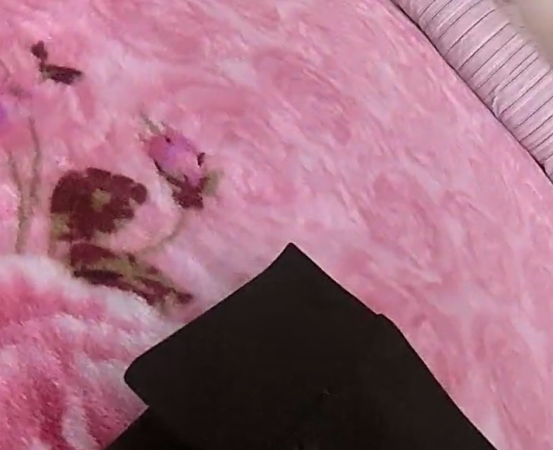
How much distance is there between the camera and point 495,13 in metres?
0.739

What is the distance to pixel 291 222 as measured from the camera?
0.301 m

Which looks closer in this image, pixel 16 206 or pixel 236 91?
pixel 16 206

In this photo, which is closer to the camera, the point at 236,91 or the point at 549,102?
the point at 236,91

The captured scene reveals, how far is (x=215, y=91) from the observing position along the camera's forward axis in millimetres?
331

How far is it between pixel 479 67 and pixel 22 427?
76.2 cm

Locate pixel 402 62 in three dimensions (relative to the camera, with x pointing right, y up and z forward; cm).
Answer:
(14.5, 19.2, 64.3)

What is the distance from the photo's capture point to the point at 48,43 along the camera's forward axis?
253 mm

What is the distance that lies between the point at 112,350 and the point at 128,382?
21 mm

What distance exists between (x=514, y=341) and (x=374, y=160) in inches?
7.01

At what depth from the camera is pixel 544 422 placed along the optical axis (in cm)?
37.7

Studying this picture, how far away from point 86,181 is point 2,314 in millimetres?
73

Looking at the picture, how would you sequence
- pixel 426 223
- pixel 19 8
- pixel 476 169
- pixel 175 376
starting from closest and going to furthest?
pixel 175 376, pixel 19 8, pixel 426 223, pixel 476 169

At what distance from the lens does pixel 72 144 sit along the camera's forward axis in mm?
222

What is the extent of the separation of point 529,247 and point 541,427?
0.249 m

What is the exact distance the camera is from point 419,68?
2.205 feet

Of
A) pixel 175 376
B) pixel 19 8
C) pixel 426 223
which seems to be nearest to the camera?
pixel 175 376

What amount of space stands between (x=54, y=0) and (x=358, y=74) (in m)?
0.314

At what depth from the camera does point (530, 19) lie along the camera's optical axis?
6.277 ft

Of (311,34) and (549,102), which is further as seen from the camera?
(549,102)

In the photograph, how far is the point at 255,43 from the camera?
415 millimetres

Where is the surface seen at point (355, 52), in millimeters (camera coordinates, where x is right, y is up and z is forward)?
(79, 175, 559)

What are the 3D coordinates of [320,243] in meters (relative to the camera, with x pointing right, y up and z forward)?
(0.024, -0.009, 0.309)
